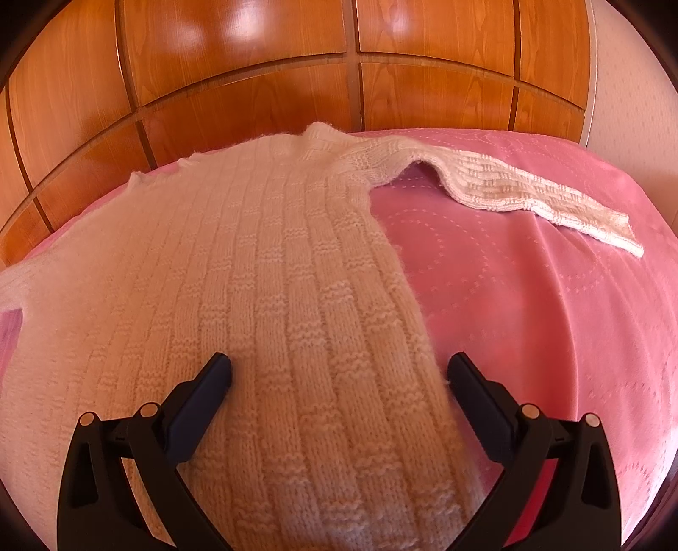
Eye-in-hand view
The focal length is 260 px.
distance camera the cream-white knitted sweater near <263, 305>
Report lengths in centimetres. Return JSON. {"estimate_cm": 13.2}
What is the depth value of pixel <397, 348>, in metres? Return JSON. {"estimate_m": 0.109}
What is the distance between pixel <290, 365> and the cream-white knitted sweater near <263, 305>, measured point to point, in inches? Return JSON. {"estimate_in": 1.5}
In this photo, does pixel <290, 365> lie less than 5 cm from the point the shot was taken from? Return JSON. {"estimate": false}
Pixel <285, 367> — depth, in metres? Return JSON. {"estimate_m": 0.109}
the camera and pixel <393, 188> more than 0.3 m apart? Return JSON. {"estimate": false}
